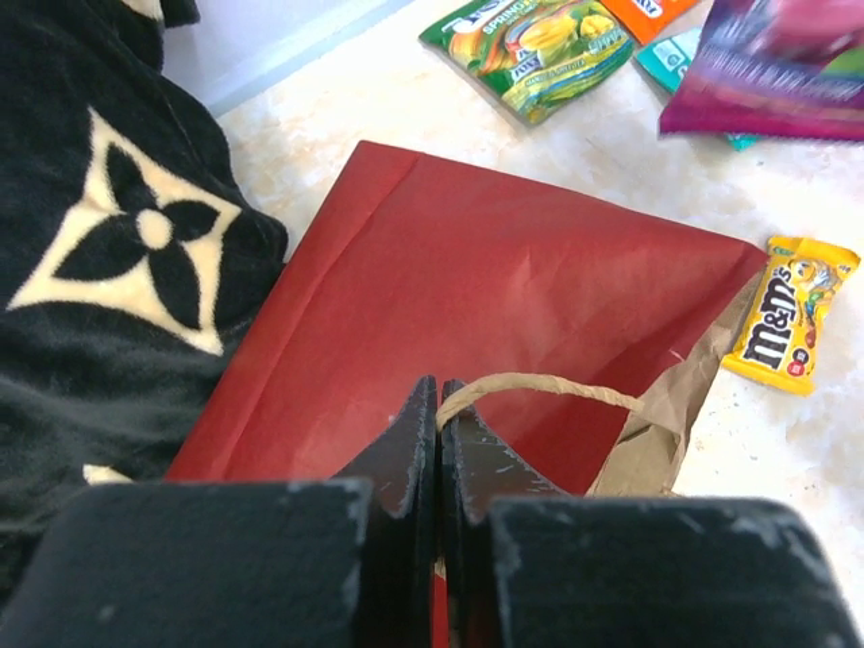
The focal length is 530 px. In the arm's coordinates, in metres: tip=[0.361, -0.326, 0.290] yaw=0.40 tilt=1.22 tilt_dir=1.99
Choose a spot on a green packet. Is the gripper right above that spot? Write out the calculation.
Green packet: at (542, 53)
Where the gripper would land: (472, 471)
Error right in the picture ≈ 0.070 m
Error up in the picture ≈ 0.345 m
Picture right, in the arm's axes = (cos(yaw), sin(yaw)) = (cos(0.40), sin(0.40)) = (0.921, 0.389)
Picture up, in the arm's axes = (-sin(yaw), cos(yaw)) = (-0.389, 0.921)
Move = error right × picture right + error up × picture up = 0.070 × (0.921, 0.389) + 0.345 × (-0.389, 0.921) = (-0.070, 0.345) m
New position = tip + move = (0.361, -0.326) + (-0.070, 0.345) = (0.291, 0.019) m
Length of the move = √((-0.070)² + 0.345²) = 0.352 m
Lined up (within 0.02 m)? 0.352 ≥ 0.02, so no
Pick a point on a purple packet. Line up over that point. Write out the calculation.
Purple packet: at (775, 70)
Where the gripper would land: (472, 471)
Error right in the picture ≈ 0.156 m
Error up in the picture ≈ 0.169 m
Picture right, in the arm's axes = (cos(yaw), sin(yaw)) = (cos(0.40), sin(0.40)) = (0.921, 0.389)
Picture up, in the arm's axes = (-sin(yaw), cos(yaw)) = (-0.389, 0.921)
Move = error right × picture right + error up × picture up = 0.156 × (0.921, 0.389) + 0.169 × (-0.389, 0.921) = (0.078, 0.216) m
New position = tip + move = (0.361, -0.326) + (0.078, 0.216) = (0.439, -0.110) m
Length of the move = √(0.078² + 0.216²) = 0.230 m
Lined up already (within 0.02 m)? 0.230 ≥ 0.02, so no
